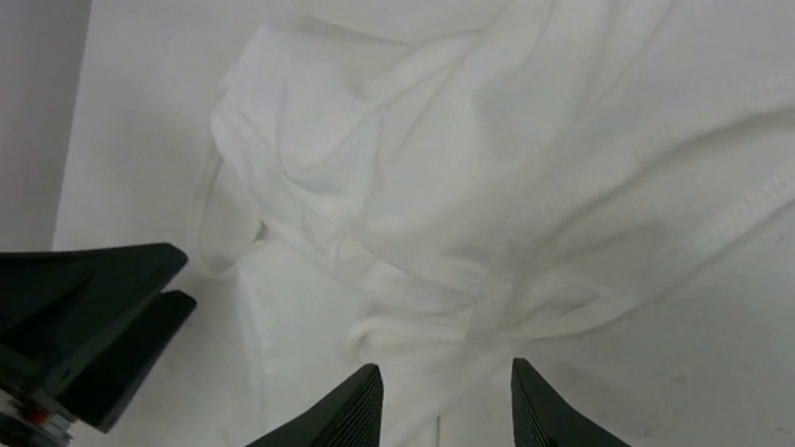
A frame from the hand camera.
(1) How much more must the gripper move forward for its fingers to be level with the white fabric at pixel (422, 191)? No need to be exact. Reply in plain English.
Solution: Approximately 3 in.
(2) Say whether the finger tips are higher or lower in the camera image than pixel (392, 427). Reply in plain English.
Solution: The finger tips are higher in the camera image.
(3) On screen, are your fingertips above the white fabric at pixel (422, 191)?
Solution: No.
